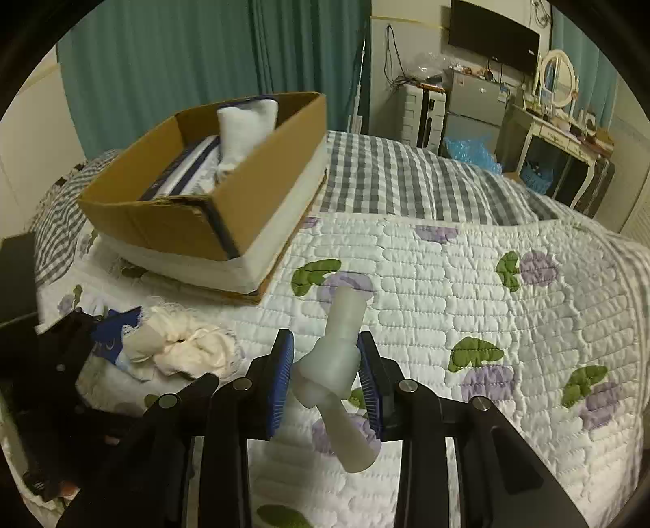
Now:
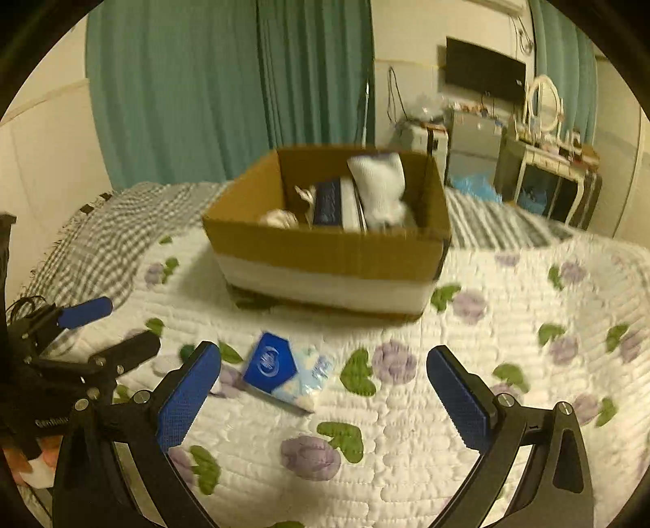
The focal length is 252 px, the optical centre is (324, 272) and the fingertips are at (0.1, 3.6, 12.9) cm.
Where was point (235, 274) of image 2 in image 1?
[113, 246]
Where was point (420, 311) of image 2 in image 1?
[248, 293]
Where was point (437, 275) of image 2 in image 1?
[235, 250]
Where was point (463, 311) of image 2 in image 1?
[333, 300]
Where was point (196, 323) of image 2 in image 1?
[96, 289]
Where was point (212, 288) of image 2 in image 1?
[111, 257]
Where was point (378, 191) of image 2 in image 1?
[231, 144]
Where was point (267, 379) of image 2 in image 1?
[109, 352]
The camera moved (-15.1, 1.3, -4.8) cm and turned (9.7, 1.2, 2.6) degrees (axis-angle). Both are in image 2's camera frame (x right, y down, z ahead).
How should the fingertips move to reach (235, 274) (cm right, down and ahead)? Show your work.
In image 1: (113, 246)
Lens distortion: too large to triangulate
Depth by eye ≈ 24.7 cm
Right of the camera ≈ -9.1 cm
Down from the camera ≈ 0.3 cm
From the fingertips = (right, down, depth) − fingertips = (-9.1, 0.3, 24.7) − (0.1, 3.6, 12.9) = (-9.2, -3.3, 11.8) cm
Between the fingers? no
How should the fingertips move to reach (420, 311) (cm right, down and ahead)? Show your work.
In image 1: (248, 293)
Lens distortion: small
With the camera's turn undone = (248, 293) rotated by (-9.7, -1.2, -2.6) degrees = (242, 341)
Parallax in x = 242 − 420 = -178 px
Pixels from centre = 242 − 324 = -82 px
Depth = (focal length × move right − pixels from centre × move ahead) ÷ parallax = (252 × (-15.1) − (-82) × (-4.8)) ÷ (-178) = (-3805.2 − 393.6) ÷ (-178) = -4198.8 ÷ (-178) = 23.6 cm
Right of the camera ≈ 9.6 cm
Down from the camera ≈ 3.9 cm
From the fingertips = (right, down, depth) − fingertips = (9.6, 3.9, 23.6) − (0.1, 3.6, 12.9) = (9.5, 0.3, 10.7) cm
Between the fingers? no
